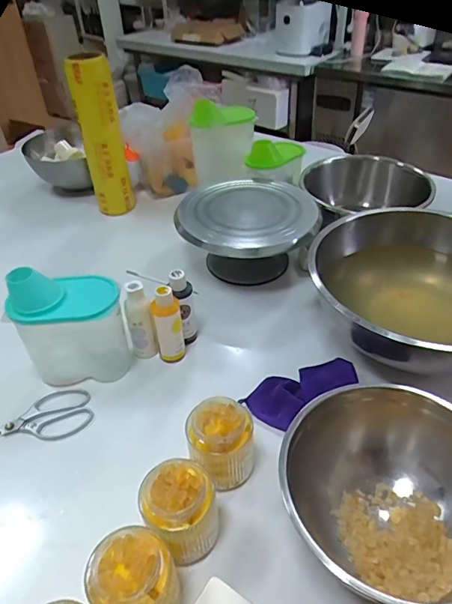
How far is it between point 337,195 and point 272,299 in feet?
1.374

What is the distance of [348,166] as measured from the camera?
1126mm

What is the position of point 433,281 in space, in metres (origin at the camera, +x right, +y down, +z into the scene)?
(0.386, -0.038, 0.836)

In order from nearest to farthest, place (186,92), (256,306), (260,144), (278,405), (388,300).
1. (278,405)
2. (388,300)
3. (256,306)
4. (260,144)
5. (186,92)

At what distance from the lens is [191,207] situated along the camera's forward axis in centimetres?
94.9

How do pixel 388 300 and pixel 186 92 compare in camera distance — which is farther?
pixel 186 92

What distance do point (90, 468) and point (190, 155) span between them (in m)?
0.958

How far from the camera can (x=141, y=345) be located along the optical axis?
0.797m

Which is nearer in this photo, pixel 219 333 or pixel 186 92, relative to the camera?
pixel 219 333

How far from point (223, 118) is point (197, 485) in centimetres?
95.2

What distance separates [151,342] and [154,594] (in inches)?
16.34

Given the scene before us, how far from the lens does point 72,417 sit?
716 millimetres

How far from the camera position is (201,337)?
33.34 inches

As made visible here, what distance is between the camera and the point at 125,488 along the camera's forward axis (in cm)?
73.1

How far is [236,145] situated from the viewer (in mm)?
1111

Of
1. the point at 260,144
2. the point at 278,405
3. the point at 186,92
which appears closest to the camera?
the point at 278,405

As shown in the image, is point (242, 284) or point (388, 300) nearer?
point (388, 300)

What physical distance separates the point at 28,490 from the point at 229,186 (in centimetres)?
71.2

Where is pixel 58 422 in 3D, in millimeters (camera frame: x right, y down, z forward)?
(-264, 189, 711)

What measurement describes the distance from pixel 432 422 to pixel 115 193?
3.177 ft

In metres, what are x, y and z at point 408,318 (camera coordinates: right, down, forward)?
(0.335, 0.029, 0.826)

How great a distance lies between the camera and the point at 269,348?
88.7 centimetres

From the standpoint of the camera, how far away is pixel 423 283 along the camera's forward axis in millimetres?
843
